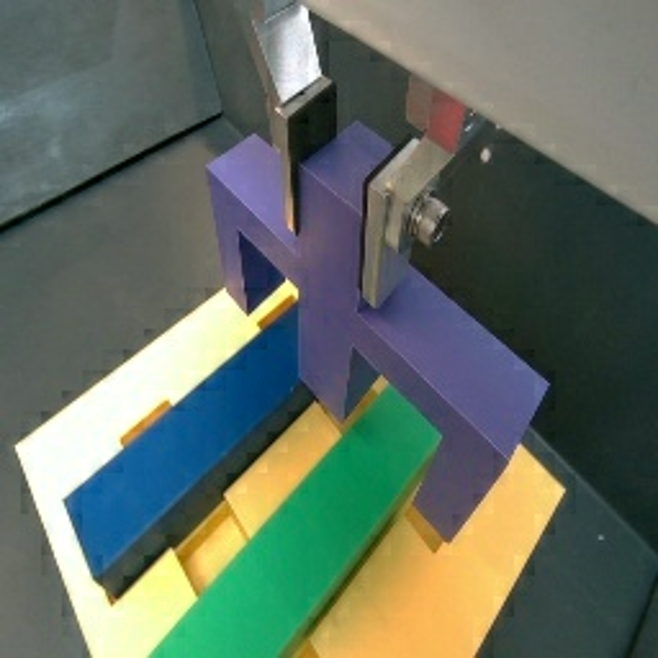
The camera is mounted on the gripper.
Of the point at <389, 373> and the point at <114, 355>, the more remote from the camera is the point at <114, 355>.
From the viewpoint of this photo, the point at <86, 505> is 19.2 centimetres away.
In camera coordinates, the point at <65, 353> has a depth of 32.9 centimetres.
